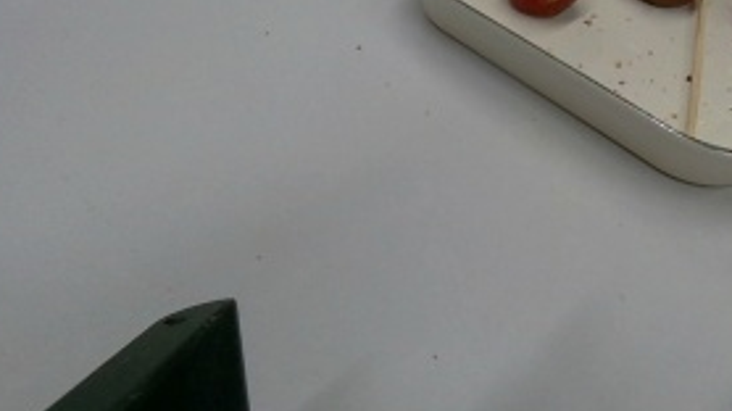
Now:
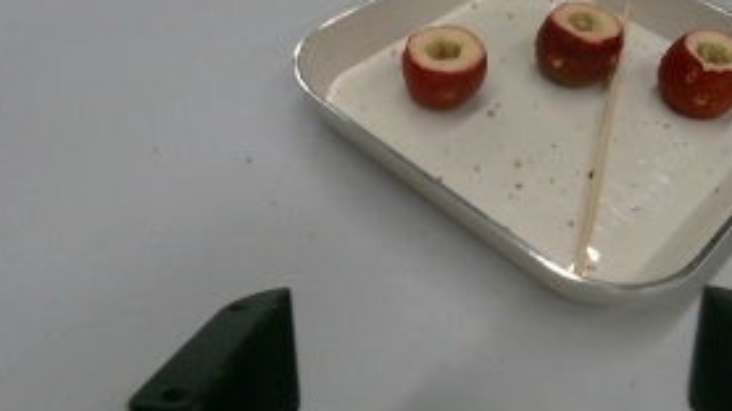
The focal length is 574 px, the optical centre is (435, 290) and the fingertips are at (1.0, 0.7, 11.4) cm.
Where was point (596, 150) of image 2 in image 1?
[692, 59]
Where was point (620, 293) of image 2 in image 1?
out of view
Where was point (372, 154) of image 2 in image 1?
[479, 48]
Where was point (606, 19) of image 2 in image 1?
out of view
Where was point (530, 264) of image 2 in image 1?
[642, 134]
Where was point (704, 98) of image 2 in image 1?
out of view
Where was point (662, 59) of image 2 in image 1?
out of view
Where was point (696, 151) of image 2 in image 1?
out of view
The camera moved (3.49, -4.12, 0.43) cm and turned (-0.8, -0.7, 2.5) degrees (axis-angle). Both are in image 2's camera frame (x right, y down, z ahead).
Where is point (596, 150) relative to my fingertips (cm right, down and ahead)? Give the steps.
In image 1: (692, 59)
Lens distortion: small
Corrected for the turn = (692, 59) rotated by (0.8, 0.7, -2.5) degrees = (691, 37)
Parallax in y = 37 − 150 = -113 px
Pixels from centre = 37 − 290 = -253 px
Depth = (focal length × move down − pixels from centre × move ahead) ÷ parallax = (574 × (-4.12) − (-253) × 0.43) ÷ (-113) = (-2364.88 − (-108.79)) ÷ (-113) = -2256.09 ÷ (-113) = 20.0 cm
Right of the camera = (x − centre x) × depth ÷ focal length = (596 − 435) × 20.0 ÷ 574 = 5.6 cm
Down from the camera = (y − centre y) × depth ÷ focal length = (150 − 290) × 20.0 ÷ 574 = -4.9 cm
Offset = (right, down, depth) − fingertips = (5.6, -4.9, 20.0) − (1.0, 0.7, 11.4) = (4.6, -5.6, 8.6) cm
Between the fingers? no
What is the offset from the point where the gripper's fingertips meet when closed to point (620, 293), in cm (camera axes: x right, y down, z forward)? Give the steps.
In image 1: out of view, so can't triangulate
Depth ≈ 14.7 cm
Right of the camera = (x − centre x) × depth ÷ focal length = (620 − 435) × 14.7 ÷ 574 = 4.7 cm
Down from the camera = (y − centre y) × depth ÷ focal length = (293 − 290) × 14.7 ÷ 574 = 0.1 cm
Offset = (right, down, depth) − fingertips = (4.7, 0.1, 14.7) − (1.0, 0.7, 11.4) = (3.7, -0.6, 3.3) cm
Between the fingers? no
